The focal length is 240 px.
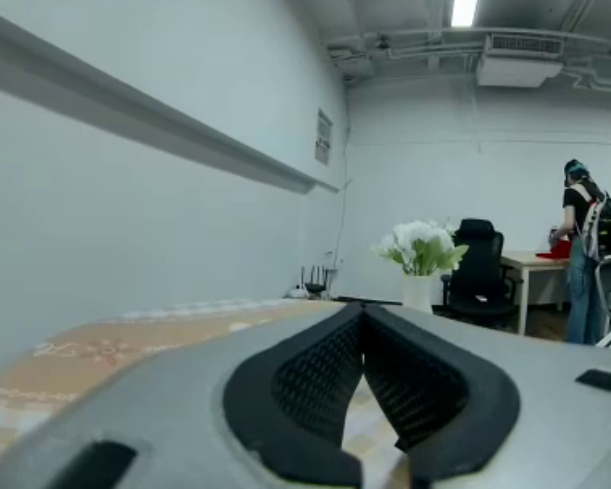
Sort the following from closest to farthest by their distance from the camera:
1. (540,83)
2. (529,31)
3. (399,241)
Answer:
(399,241) → (529,31) → (540,83)

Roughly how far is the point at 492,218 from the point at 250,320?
262.3 centimetres

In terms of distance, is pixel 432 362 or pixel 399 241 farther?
pixel 399 241

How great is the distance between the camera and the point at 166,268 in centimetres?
121.2

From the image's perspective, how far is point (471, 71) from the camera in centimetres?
196.1

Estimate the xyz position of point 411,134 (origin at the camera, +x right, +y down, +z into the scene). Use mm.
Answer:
(1199, -1236, 2397)

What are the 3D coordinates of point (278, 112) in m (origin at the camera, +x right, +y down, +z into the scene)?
(-0.221, -0.903, 1.546)

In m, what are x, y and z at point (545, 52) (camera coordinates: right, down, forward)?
(2.244, -1.738, 1.119)

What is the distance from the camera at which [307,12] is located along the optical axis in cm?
157.6

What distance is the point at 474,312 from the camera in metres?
1.48

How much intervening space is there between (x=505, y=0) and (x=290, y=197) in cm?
278.1

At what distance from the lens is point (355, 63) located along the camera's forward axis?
7.190ft

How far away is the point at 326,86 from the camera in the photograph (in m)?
2.12

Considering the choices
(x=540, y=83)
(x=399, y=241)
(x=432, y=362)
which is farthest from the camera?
(x=540, y=83)

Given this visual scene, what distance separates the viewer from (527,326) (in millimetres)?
1711

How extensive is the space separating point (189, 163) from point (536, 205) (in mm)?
3182

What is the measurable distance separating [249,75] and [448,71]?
2.45 metres

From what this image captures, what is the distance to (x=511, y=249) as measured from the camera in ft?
6.86

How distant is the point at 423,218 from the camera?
247.3 cm

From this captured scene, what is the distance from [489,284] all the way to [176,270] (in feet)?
7.32

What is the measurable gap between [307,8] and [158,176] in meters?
1.93

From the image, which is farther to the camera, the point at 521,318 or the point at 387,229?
the point at 387,229
